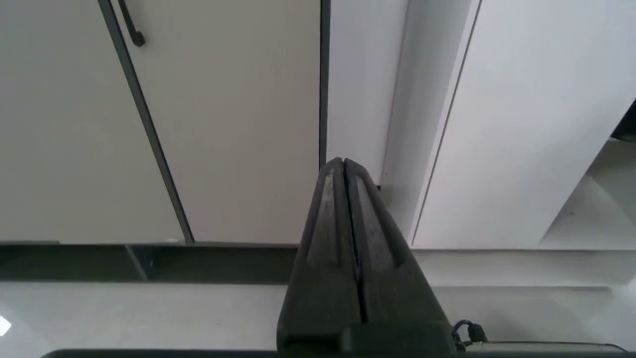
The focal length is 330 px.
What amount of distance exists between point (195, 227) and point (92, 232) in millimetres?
210

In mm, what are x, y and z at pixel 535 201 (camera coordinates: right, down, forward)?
(418, 35, 612)

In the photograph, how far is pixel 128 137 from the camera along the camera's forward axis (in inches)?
20.61

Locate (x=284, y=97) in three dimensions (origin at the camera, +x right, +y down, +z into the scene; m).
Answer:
(-0.051, -0.129, 0.487)

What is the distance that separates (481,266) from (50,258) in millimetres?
1036

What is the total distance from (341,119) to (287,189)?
1.003ft

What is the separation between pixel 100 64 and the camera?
454mm

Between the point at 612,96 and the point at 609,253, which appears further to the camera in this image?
the point at 609,253

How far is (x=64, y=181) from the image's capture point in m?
0.57

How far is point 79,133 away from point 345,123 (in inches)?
21.84

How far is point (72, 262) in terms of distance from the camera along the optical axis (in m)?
0.74

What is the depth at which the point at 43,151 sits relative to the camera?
0.54 metres

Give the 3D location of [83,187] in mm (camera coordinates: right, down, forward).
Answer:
(-428, 8, 579)

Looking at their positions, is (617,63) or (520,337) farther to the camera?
(520,337)

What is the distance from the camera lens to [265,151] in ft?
1.78

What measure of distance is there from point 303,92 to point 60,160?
441 millimetres

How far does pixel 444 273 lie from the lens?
30.45 inches

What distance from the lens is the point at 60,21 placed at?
41.9 centimetres

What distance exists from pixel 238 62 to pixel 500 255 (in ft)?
2.43

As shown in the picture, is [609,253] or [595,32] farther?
[609,253]

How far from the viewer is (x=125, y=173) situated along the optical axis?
1.846 ft
